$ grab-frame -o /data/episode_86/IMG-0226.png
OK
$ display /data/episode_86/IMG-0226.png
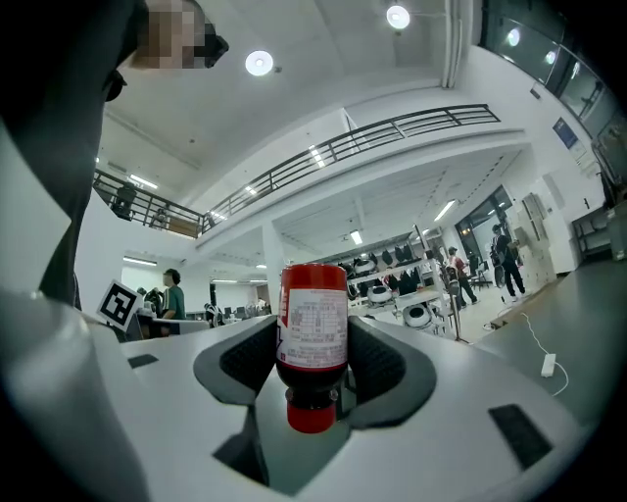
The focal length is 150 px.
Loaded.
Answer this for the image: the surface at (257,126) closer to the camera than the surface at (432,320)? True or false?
False

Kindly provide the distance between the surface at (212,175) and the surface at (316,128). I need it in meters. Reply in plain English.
Straight-line distance, the surface at (212,175) to the surface at (316,128): 3.45 meters.

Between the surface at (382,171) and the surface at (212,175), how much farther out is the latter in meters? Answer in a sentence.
Relative to the surface at (382,171), the surface at (212,175) is further back by 2.04 meters.

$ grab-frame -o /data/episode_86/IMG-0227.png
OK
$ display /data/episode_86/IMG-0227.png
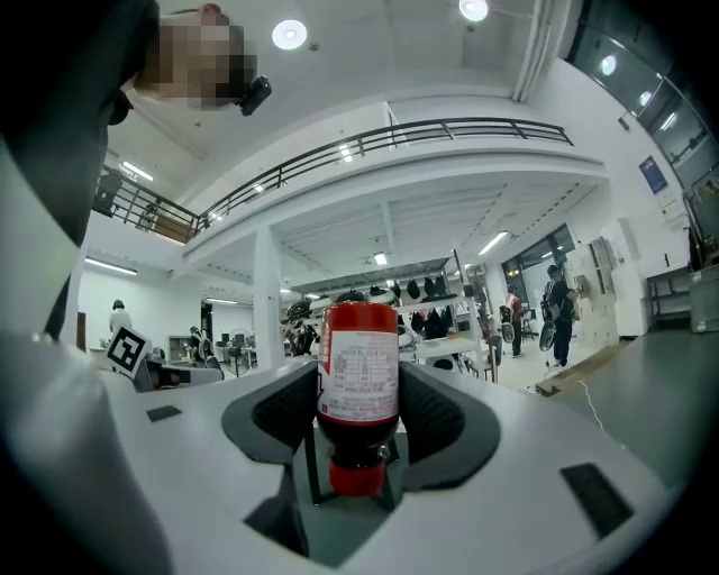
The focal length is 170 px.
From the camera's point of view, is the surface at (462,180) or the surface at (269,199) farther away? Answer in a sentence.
Measured from the camera, the farther of the surface at (269,199) and the surface at (462,180) is the surface at (269,199).

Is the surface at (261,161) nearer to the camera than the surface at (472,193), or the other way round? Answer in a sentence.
Of the two, the surface at (472,193) and the surface at (261,161), the one nearest the camera is the surface at (472,193).

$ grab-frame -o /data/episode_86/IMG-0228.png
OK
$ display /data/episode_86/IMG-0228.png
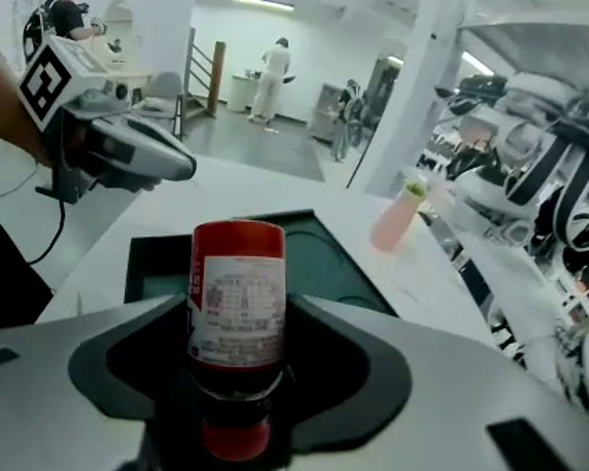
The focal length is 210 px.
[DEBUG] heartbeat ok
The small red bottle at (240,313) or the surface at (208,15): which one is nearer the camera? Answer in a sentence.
In the depth comparison of the small red bottle at (240,313) and the surface at (208,15), the closer one is the small red bottle at (240,313).

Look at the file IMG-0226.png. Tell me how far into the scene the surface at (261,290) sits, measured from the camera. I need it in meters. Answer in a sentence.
The surface at (261,290) has a depth from the camera of 6.27 meters.

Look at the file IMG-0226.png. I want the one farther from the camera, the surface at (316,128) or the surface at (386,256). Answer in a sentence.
Comparing the surface at (386,256) and the surface at (316,128), the more distant object is the surface at (316,128).

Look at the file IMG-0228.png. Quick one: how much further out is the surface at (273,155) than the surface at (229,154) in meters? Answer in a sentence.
How much farther the surface at (273,155) is than the surface at (229,154) from the camera: 0.39 meters.

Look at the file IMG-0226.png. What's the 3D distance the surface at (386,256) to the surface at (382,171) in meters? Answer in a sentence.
The Euclidean distance from the surface at (386,256) to the surface at (382,171) measures 1.28 meters.

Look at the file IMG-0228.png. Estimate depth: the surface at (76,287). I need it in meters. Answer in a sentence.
By my estimate, the surface at (76,287) is 0.18 meters from the camera.

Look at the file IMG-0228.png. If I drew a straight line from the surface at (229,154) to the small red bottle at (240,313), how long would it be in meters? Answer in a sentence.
The real-world distance between the surface at (229,154) and the small red bottle at (240,313) is approximately 2.69 meters.

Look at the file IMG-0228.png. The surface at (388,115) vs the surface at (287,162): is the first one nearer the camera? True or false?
True

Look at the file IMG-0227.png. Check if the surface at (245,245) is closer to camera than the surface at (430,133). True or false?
False

